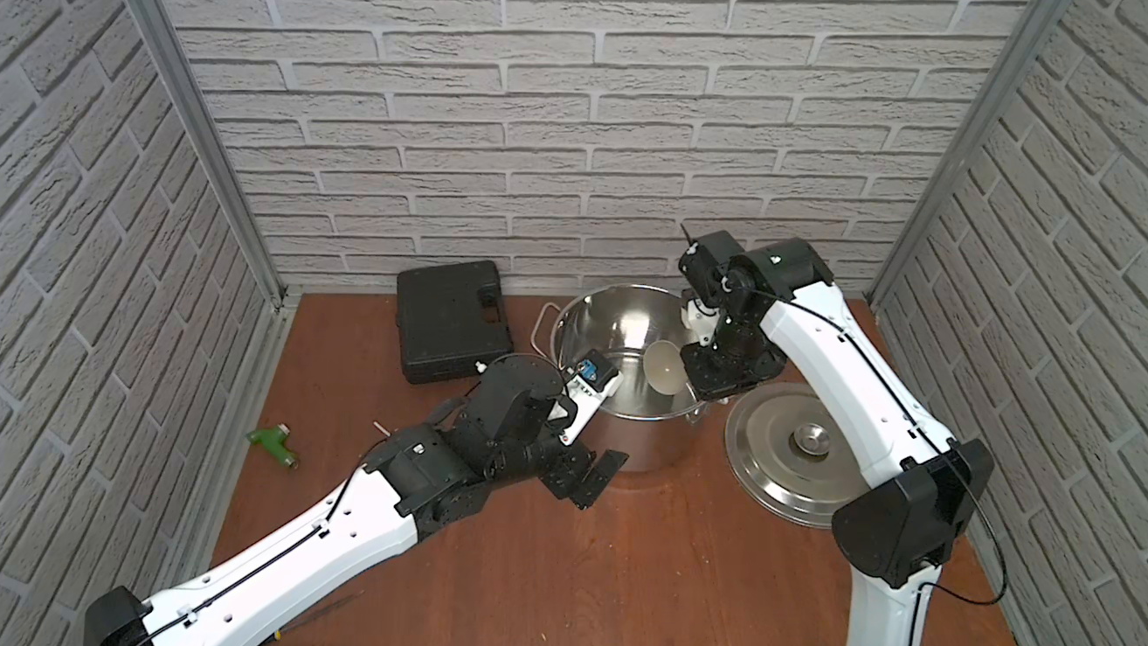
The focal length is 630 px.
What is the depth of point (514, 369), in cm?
54.2
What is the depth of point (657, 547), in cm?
91.8
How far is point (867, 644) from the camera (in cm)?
61.5
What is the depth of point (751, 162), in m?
1.051
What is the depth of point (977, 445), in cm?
50.7
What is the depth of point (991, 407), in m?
0.958
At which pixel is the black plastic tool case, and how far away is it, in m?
(439, 308), 1.149 m
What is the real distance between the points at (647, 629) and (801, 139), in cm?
78.3
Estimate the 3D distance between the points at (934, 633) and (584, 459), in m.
0.595
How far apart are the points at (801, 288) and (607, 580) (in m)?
0.508
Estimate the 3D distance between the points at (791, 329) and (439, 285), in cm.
75.8
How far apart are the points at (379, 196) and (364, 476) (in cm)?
72.7
